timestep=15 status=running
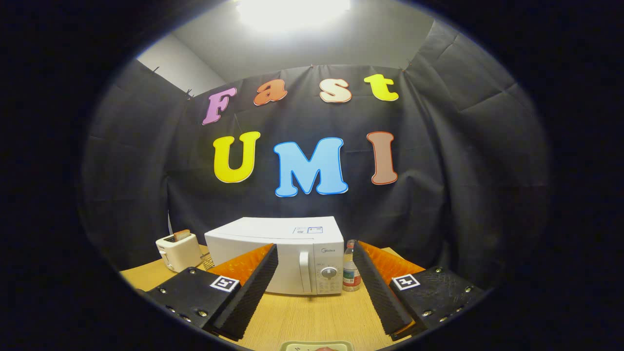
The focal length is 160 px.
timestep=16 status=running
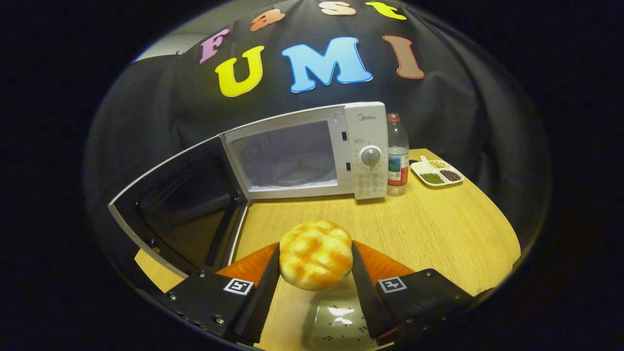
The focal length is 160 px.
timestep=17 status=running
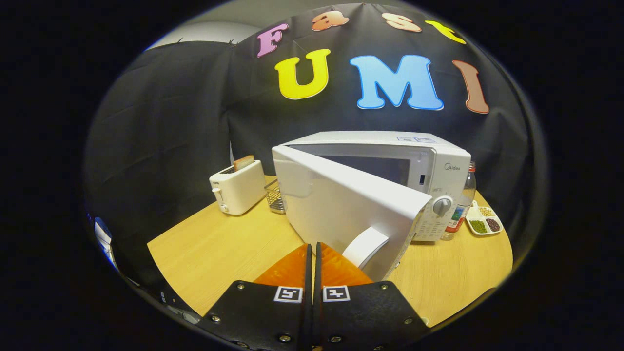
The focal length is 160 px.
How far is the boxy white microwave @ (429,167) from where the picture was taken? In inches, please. 8.8
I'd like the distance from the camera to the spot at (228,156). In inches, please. 36.5
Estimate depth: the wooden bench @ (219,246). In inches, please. 14.0
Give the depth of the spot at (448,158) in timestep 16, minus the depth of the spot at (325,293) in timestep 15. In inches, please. 8.7
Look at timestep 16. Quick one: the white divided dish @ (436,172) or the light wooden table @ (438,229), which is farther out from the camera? white divided dish
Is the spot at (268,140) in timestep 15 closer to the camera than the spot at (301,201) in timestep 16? No
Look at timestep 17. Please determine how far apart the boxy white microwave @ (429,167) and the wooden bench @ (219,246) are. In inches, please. 21.3
